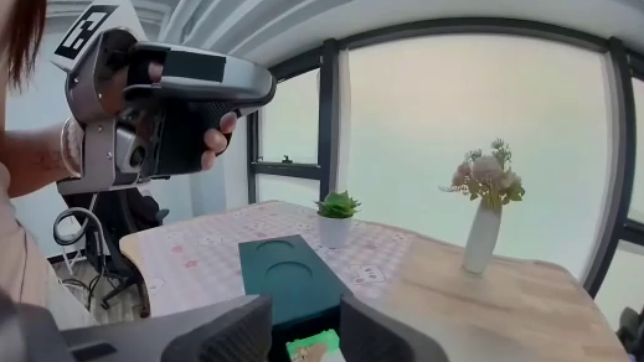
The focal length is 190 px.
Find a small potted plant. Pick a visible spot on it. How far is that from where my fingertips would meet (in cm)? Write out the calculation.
Where the fingertips would meet: pixel (291, 291), depth: about 10.7 cm
Small potted plant: pixel (334, 212), depth: about 52.2 cm
Ahead = object depth - fingertip depth = 52.2 - 10.7 = 41.5 cm
Right of the fingertips: about 9.4 cm
Down from the fingertips: about -2.7 cm
Straight-line distance = sqrt(ahead^2 + right^2 + down^2) = sqrt(41.5^2 + 9.4^2 + (-2.7)^2) = 42.6 cm
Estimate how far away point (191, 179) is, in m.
2.101
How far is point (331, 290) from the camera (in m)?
0.271
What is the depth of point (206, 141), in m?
0.140
